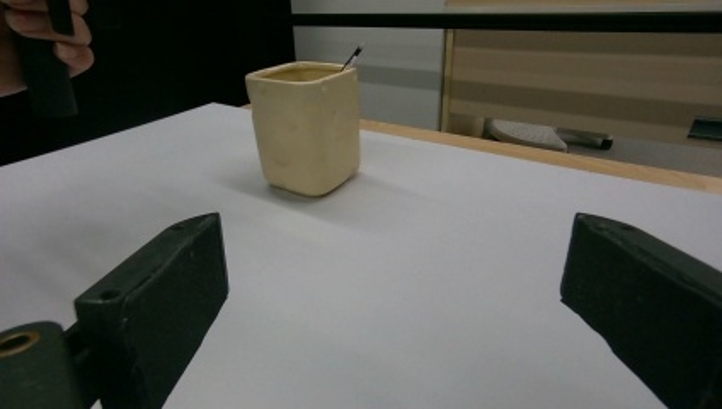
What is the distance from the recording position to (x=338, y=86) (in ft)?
1.041

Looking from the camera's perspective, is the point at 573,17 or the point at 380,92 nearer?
the point at 573,17

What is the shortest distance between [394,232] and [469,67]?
1310 millimetres

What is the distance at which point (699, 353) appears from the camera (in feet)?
0.198

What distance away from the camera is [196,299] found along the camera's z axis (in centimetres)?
7.6

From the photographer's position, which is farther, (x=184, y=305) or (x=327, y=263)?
(x=327, y=263)

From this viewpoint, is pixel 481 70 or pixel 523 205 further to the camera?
pixel 481 70

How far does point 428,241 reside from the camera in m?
0.289

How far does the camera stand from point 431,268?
0.857ft

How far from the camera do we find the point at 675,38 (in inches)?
41.77

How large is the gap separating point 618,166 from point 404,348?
0.383m

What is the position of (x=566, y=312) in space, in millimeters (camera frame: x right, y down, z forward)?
(123, 65, 221)

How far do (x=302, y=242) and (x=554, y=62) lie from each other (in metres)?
1.305

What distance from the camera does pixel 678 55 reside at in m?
1.075

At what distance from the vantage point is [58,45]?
286 mm

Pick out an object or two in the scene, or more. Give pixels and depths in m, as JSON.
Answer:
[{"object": "cup", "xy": [305, 128], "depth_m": 0.312}]

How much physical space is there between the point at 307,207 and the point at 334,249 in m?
0.072

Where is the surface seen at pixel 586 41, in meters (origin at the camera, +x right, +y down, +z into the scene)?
(0.727, -0.521, 1.179)
